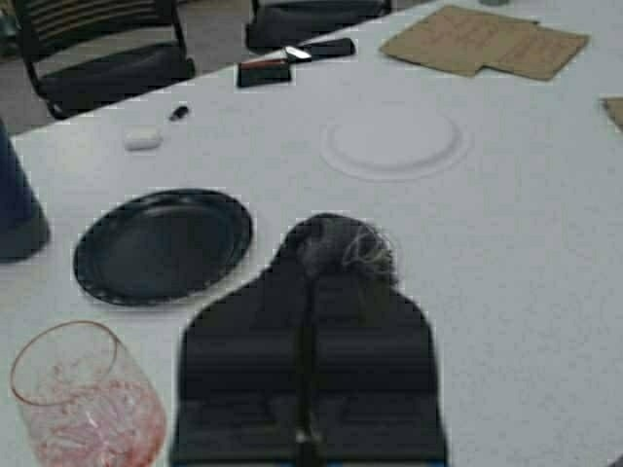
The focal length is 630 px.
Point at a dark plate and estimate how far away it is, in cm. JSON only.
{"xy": [167, 243], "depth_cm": 78.1}
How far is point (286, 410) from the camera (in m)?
0.11
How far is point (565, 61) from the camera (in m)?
1.07
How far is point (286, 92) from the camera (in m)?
1.07
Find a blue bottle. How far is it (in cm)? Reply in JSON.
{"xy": [24, 231], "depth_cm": 77.7}
